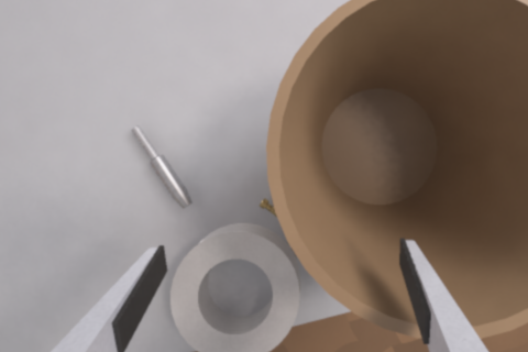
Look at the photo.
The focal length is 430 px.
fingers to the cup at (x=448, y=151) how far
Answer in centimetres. 10.8
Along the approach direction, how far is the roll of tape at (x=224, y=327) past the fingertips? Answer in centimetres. 5.8
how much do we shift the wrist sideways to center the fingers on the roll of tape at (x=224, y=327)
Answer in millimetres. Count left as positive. 32
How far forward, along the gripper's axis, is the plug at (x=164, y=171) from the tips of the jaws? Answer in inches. 3.4
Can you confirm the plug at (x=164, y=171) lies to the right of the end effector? Nope.
